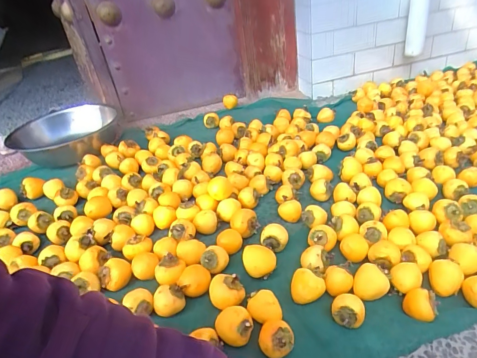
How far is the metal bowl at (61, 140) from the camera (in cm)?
128.9
